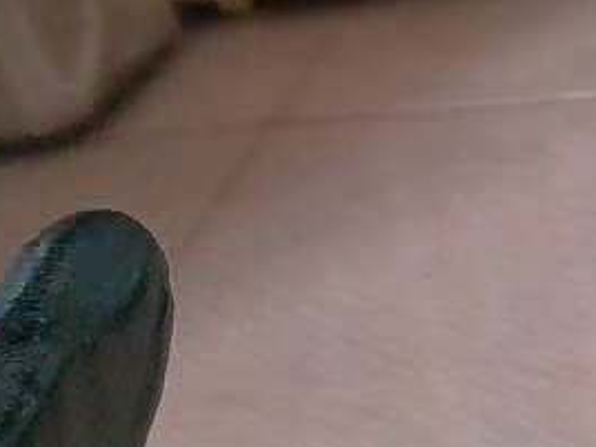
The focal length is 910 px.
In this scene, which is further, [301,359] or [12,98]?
[12,98]

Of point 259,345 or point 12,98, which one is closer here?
point 259,345

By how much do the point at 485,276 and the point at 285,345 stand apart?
0.058 metres

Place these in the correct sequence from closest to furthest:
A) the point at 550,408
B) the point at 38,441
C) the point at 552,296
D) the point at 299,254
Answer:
the point at 38,441
the point at 550,408
the point at 552,296
the point at 299,254

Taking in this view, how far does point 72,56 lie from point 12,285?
30.2cm

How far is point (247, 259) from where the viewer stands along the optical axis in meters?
0.286

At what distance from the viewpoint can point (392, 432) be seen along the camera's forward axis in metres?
0.209

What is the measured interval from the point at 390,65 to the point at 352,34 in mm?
43

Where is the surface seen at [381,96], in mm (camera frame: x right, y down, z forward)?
(33, -49, 351)

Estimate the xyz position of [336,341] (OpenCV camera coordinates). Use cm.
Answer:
(1.1, 3.2, 24.1)

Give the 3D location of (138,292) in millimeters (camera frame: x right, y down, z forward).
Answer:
(-15, 7, 89)

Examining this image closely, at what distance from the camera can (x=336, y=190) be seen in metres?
0.305

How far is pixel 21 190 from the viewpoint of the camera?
0.368m

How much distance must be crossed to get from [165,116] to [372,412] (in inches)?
8.20

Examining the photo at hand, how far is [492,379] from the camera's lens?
213mm

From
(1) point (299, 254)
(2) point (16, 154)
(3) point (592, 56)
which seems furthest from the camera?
(2) point (16, 154)

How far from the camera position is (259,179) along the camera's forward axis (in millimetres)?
325

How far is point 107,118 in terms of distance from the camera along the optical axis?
40.1cm

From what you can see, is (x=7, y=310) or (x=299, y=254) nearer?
(x=7, y=310)

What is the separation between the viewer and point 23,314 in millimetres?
79

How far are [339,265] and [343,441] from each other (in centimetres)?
6.9

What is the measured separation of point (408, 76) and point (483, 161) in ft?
0.252

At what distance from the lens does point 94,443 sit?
7.9cm
